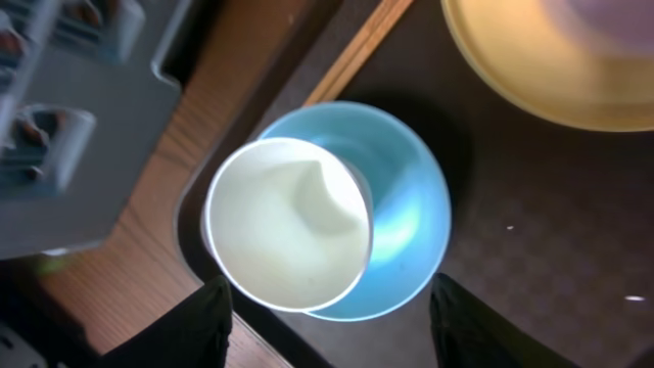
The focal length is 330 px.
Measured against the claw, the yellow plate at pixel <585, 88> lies right.
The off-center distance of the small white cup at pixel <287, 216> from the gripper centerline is 0.024 meters left.
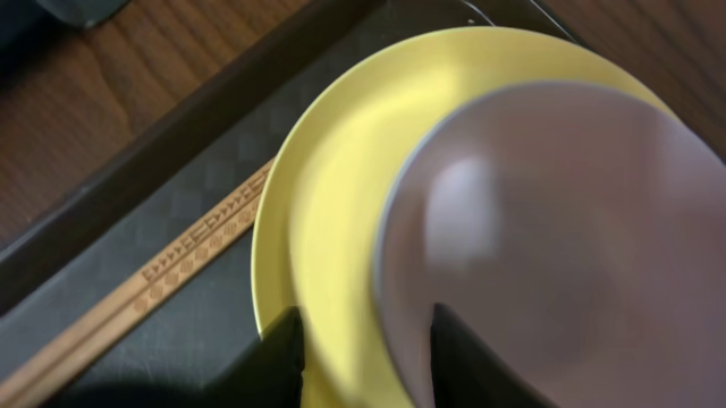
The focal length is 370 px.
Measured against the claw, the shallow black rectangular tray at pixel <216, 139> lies left.
